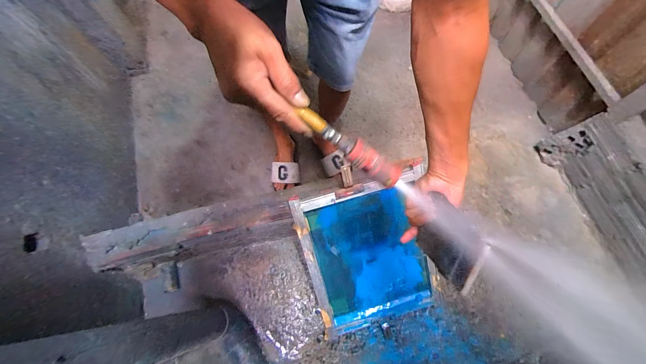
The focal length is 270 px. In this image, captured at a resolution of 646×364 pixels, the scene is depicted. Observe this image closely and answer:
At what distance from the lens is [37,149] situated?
0.674 meters

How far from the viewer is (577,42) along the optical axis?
0.899 m

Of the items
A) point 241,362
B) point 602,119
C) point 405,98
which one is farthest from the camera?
point 405,98

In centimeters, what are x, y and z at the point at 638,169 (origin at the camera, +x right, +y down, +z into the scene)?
(92.4, -3.7, 79.9)

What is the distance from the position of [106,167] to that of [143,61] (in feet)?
1.644

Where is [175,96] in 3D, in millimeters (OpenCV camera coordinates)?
(-635, -369, 1176)

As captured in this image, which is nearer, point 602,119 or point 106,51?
point 602,119

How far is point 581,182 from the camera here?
3.201 ft

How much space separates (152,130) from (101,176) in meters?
0.314

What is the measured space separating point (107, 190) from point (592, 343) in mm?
1549

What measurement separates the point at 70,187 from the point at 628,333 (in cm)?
163.7

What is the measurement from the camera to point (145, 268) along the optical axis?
859mm

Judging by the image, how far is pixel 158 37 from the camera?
121.6 cm

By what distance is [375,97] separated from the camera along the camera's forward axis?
114.0 centimetres

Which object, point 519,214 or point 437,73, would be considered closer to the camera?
point 437,73

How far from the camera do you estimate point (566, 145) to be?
0.983 meters

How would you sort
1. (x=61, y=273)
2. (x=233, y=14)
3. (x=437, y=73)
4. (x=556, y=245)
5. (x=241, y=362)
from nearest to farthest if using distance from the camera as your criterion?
(x=233, y=14) → (x=437, y=73) → (x=61, y=273) → (x=241, y=362) → (x=556, y=245)

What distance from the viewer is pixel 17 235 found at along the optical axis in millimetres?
552

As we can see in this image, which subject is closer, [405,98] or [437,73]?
[437,73]

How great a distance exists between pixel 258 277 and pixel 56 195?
0.584 meters

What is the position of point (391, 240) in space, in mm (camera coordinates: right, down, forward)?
(206, 179, 827)

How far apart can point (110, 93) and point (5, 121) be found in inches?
18.14

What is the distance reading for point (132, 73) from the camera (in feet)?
3.755
